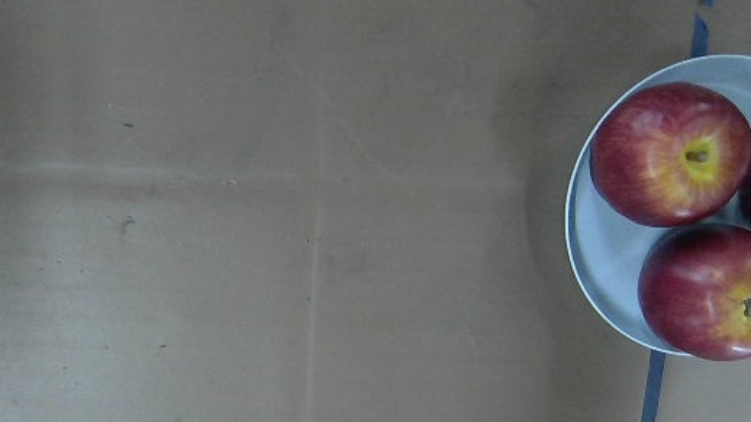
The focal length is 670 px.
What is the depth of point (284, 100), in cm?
41.8
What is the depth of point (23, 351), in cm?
44.2
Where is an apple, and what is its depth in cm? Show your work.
Pixel: (671, 148)
Endpoints: (670, 83), (670, 225)
Span in the image = 225 - 83 = 142 px
Actual span ≈ 7.7 cm
Distance = focal length × actual span / span in the image = 670 × 7.7 / 142 = 36.3 cm
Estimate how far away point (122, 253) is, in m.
0.432
